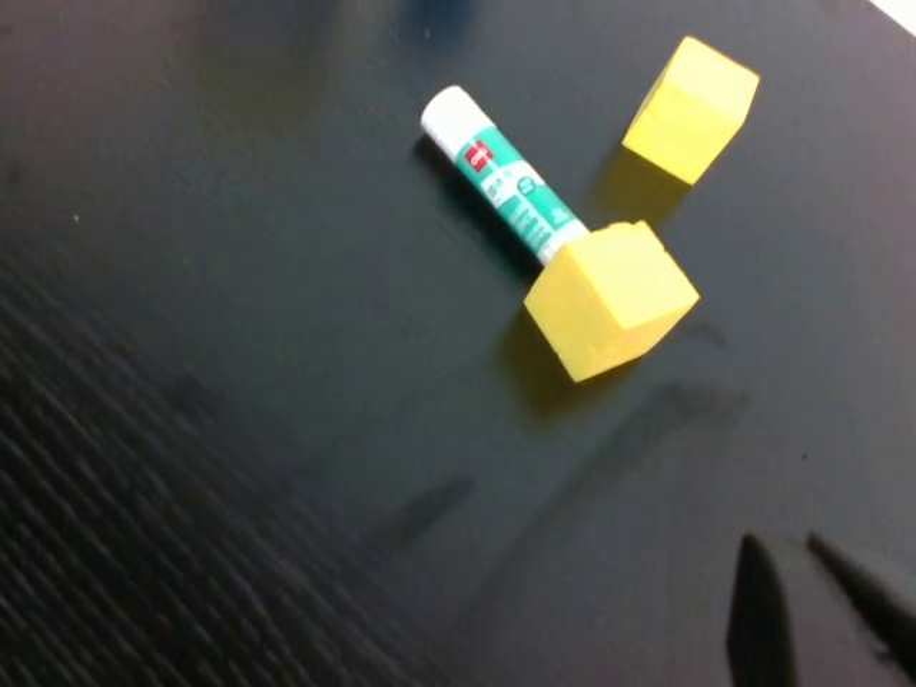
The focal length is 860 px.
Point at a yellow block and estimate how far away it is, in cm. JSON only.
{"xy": [694, 108], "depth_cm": 32.3}
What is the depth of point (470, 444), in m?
0.250
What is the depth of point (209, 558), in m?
0.208
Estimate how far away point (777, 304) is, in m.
0.331
